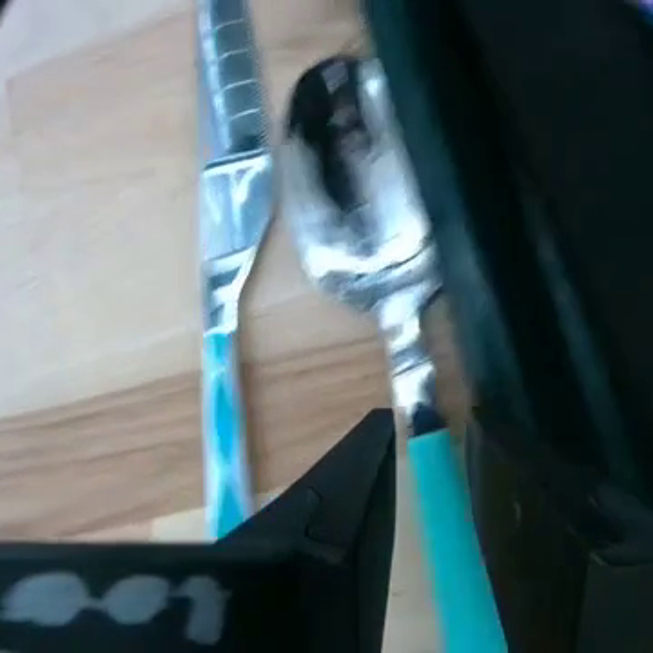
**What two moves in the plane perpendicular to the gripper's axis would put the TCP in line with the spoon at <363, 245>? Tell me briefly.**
Move 1 cm left and 3 cm up.

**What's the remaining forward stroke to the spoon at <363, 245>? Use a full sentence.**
The fingertips would come level with the spoon at <363, 245> after a forward move of 4 cm.

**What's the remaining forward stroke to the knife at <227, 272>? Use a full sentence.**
The fingertips would come level with the knife at <227, 272> after a forward move of 5 cm.

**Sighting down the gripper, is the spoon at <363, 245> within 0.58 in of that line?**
nope

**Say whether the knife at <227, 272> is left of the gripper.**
yep

